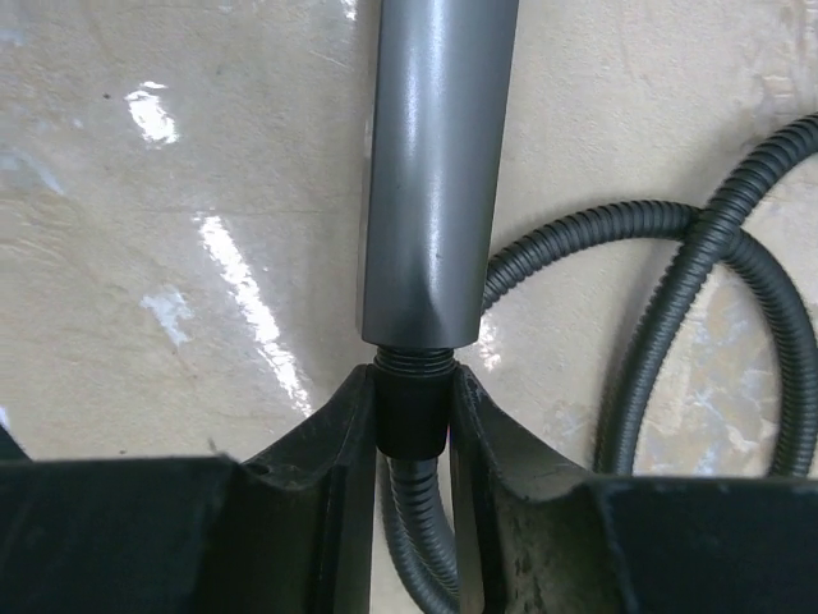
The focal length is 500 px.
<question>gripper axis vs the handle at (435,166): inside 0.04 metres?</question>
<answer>No.</answer>
